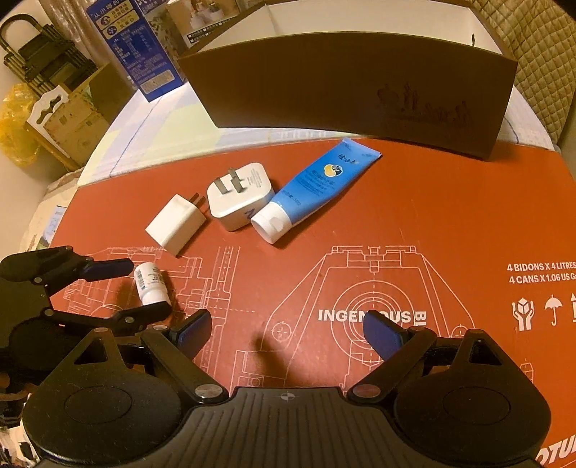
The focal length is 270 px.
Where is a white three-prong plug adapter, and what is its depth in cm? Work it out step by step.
Pixel: (237, 195)
Edges: (210, 210), (269, 181)
Apparent size = √((269 − 210)² + (210 − 181)²) = 66 px
Actual size ≈ 5.9 cm
Depth = focal length × actual size / apparent size = 270 × 5.9 / 66 = 24.1 cm
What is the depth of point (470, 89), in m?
0.151
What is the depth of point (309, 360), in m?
0.176
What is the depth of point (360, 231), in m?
0.212
